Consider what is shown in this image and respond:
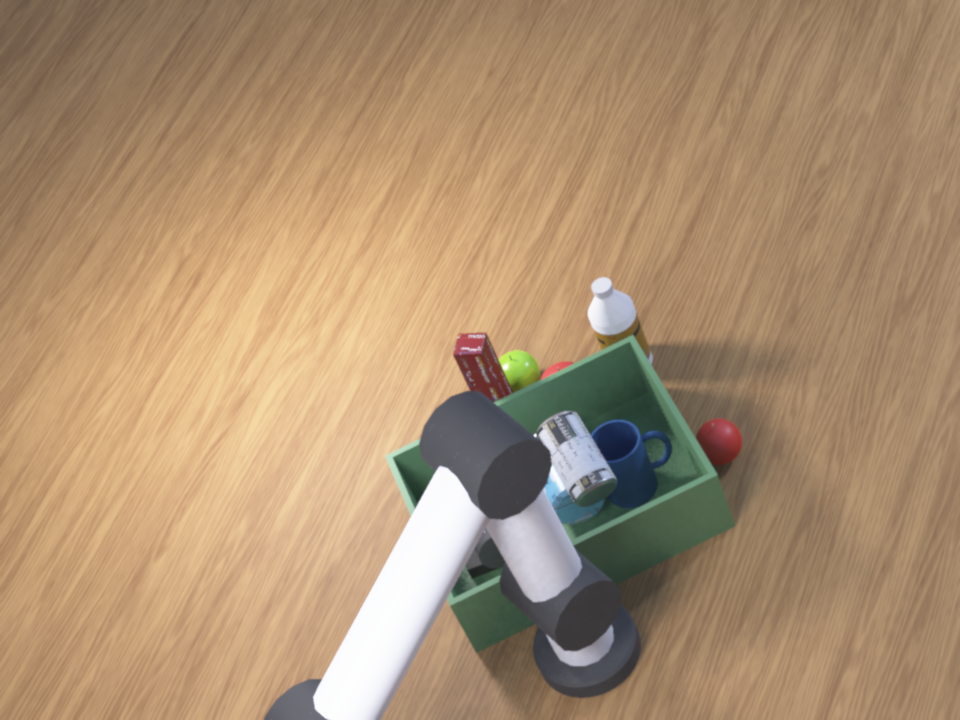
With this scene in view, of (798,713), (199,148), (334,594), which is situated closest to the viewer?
(798,713)

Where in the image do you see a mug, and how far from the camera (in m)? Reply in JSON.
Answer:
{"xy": [630, 461], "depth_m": 2.719}

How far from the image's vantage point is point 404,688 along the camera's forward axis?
2710 mm

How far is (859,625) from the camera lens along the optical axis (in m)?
2.558

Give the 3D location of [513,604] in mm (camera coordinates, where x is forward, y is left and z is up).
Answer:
(2669, -46, -333)

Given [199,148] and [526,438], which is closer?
[526,438]

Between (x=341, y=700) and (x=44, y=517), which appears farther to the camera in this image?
(x=44, y=517)

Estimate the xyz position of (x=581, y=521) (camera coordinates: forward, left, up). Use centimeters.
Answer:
(279.0, -14.4, -23.0)

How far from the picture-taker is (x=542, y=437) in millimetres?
2705

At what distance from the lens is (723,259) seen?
120.23 inches

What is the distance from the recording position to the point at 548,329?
3069 millimetres

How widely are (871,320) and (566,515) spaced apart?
21.43 inches

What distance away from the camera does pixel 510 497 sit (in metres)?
2.298

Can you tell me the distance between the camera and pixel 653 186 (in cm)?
320.7

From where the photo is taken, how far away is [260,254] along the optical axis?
3.391 meters

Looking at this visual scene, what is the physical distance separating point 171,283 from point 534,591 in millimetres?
1190

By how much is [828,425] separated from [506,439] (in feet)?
2.290

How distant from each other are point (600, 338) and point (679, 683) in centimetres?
56.2
